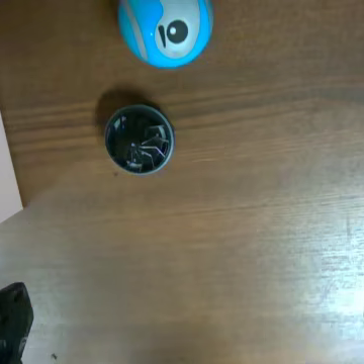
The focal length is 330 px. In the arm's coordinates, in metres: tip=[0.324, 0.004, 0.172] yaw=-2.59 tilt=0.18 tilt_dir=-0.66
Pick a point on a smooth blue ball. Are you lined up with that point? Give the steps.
Smooth blue ball: at (165, 28)
Going straight down, the gripper lands at: (204, 165)
Error right in the image ≈ -0.022 m
Error up in the image ≈ 0.094 m
Image right, in the arm's axes = (cos(yaw), sin(yaw)) = (cos(-2.59), sin(-2.59)) = (-0.852, -0.524)
Image up, in the arm's axes = (-sin(yaw), cos(yaw)) = (0.524, -0.852)
Move = error right · image right + error up · image up = -0.022 · (-0.852, -0.524) + 0.094 · (0.524, -0.852) = (0.068, -0.069) m
Goal = tip + move = (0.324, 0.004) + (0.068, -0.069) = (0.392, -0.065) m
Length of the move = √(0.068² + (-0.069)²) = 0.097 m
Lined up (within 0.02 m)? 0.097 ≥ 0.02, so no
